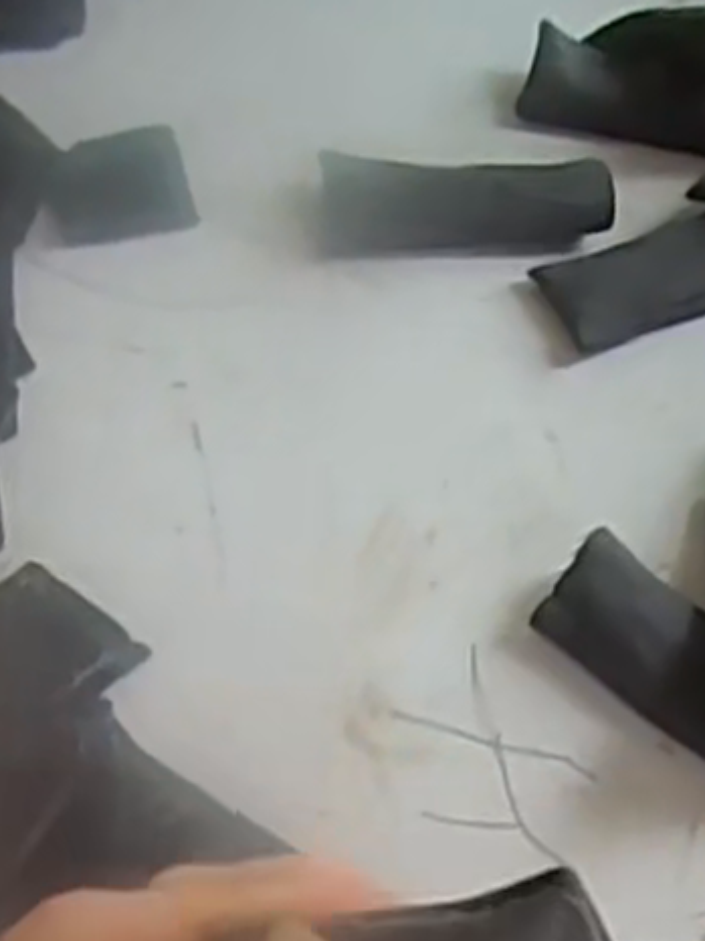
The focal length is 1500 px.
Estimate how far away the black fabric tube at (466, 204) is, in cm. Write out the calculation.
Endpoints: (322, 204), (614, 204)
True size ≈ 10.7 cm
Size in pixels = 614 - 322 = 292 px
Depth = focal length * true size / size in pixels = 1500 * 10.7 / 292 = 55.0 cm
